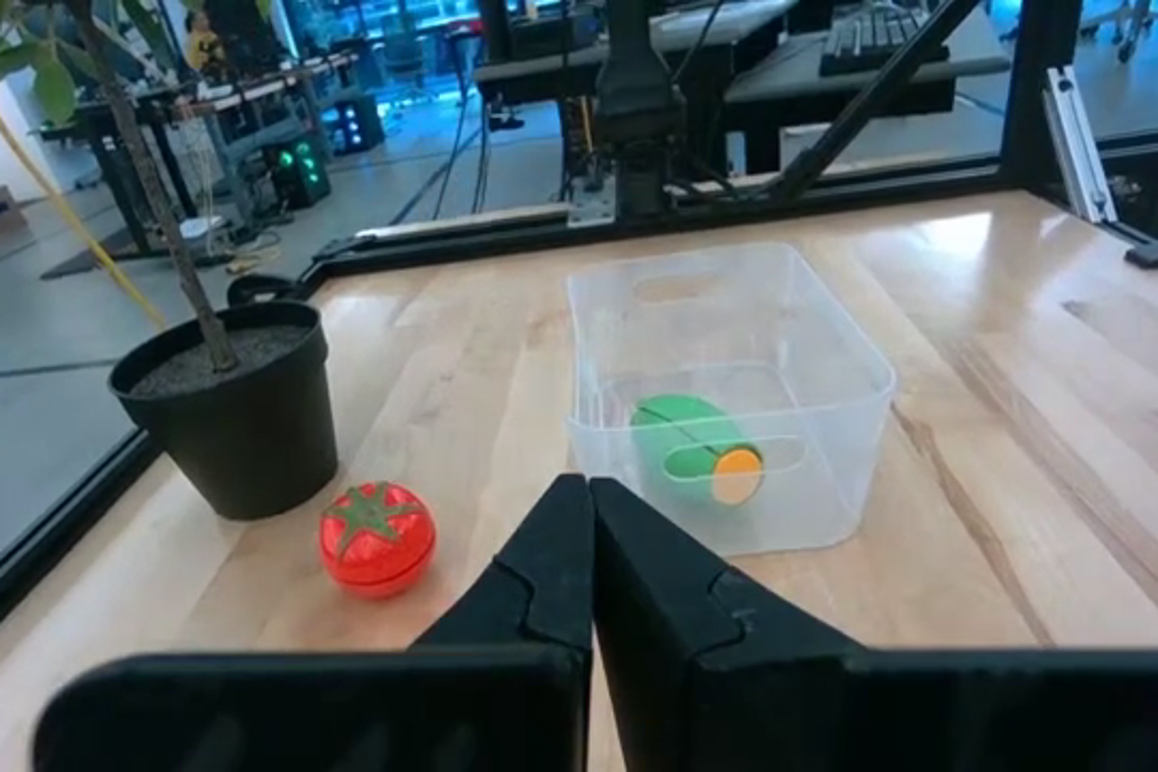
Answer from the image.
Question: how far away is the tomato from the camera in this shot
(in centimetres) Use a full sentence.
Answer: The tomato sits 31.9 centimetres from the camera.

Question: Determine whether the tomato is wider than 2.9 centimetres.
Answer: yes

